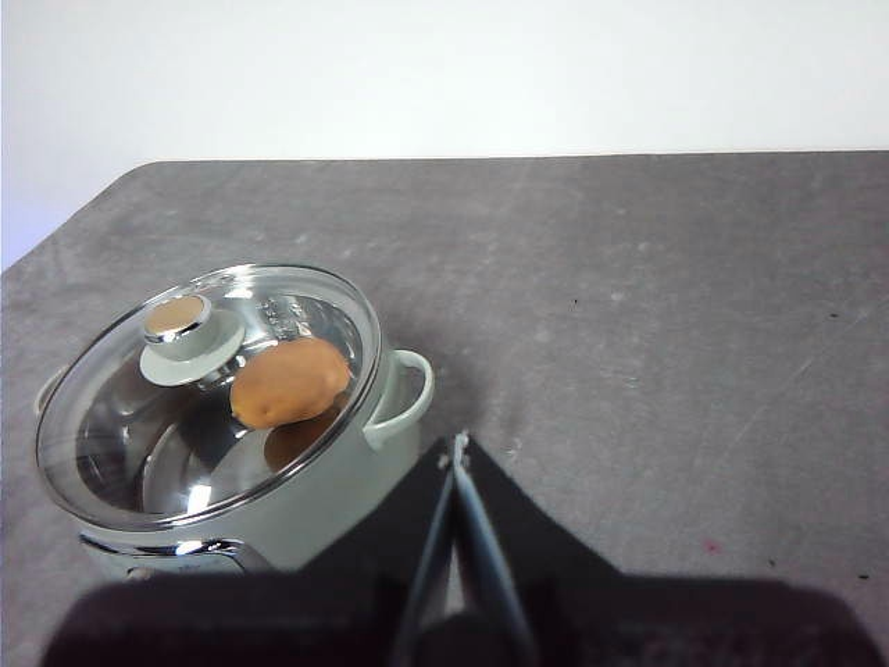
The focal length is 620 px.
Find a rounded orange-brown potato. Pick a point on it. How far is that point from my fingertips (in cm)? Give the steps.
Where the fingertips would meet: pixel (455, 452), depth ≈ 13.4 cm
Rounded orange-brown potato: pixel (295, 378), depth ≈ 46.6 cm
Ahead = object depth − fingertip depth = 46.6 − 13.4 = 33.2 cm
Right of the fingertips ≈ -11.9 cm
Down from the fingertips ≈ 0.9 cm
Straight-line distance = √(ahead² + right² + down²) = √(33.2² + (-11.9)² + 0.9²) = 35.3 cm
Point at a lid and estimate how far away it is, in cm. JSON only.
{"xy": [143, 445], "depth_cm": 48.6}
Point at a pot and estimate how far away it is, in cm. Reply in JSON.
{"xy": [171, 487], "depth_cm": 49.3}
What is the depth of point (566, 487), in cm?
47.3
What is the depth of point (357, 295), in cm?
47.2
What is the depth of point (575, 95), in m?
0.764
